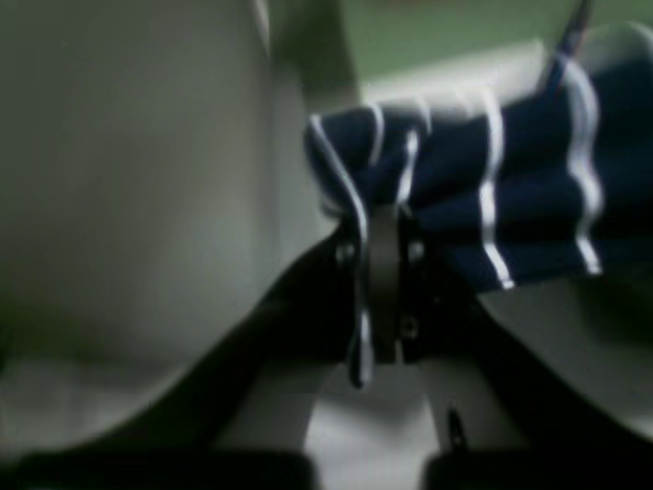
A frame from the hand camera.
(1) farther from camera: pixel (176, 301) or pixel (341, 441)?
Solution: pixel (176, 301)
(2) Tell me the distance from the camera to pixel (66, 332). (Unit: inches)
Solution: about 22.5 inches
(3) Let me know how far beyond pixel (649, 400) pixel (82, 401) sits along the viewing direction. (Unit: inches)
Solution: about 7.4 inches
(4) For this image, is pixel (60, 386) less than 10 inches away from the camera?
Solution: nope
(5) What distance separates pixel (16, 362) from the camera in inches?
Solution: about 22.6 inches
